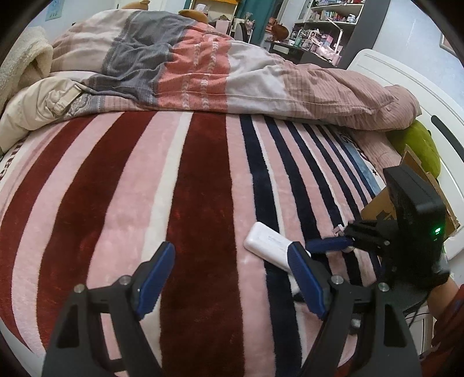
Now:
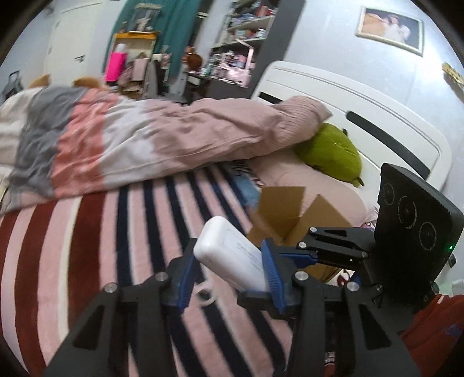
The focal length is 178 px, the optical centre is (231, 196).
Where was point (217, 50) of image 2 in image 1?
[301, 26]
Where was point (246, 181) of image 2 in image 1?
[353, 149]
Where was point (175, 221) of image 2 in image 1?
[308, 162]
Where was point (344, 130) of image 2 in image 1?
[428, 131]
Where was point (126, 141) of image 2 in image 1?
[257, 71]
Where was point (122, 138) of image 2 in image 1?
[252, 67]
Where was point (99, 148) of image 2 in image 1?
[225, 68]
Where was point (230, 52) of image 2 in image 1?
[317, 30]
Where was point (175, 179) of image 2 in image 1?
[294, 125]
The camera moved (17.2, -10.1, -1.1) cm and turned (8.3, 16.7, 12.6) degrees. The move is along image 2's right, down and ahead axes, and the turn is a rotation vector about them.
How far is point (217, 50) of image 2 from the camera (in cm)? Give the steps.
In image 1: (301, 26)
Lens distortion: too large to triangulate
Depth by eye ≈ 193.7 cm
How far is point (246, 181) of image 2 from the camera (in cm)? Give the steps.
In image 1: (353, 149)
Lens distortion: too large to triangulate
Depth by eye ≈ 62.9 cm
